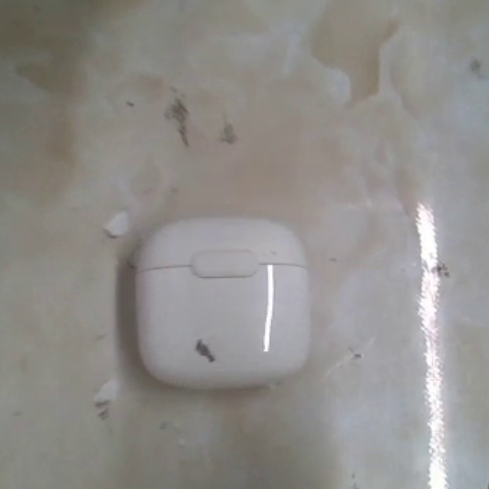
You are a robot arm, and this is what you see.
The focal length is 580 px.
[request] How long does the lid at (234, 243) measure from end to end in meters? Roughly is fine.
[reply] 0.04 meters
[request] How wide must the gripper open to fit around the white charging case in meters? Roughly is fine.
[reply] 0.04 meters
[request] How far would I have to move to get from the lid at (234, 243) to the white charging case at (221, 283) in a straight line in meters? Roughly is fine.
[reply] 0.01 meters
